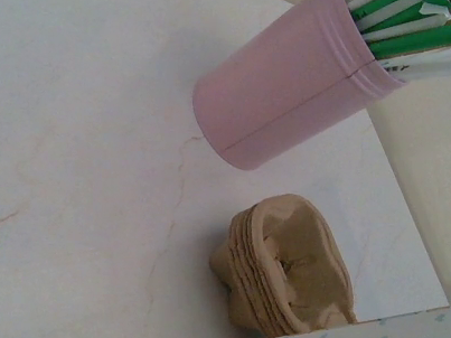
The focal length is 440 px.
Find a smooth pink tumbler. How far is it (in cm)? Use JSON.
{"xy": [309, 73], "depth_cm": 33.1}
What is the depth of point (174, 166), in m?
0.366
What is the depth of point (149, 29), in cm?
41.0
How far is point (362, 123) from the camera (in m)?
0.686
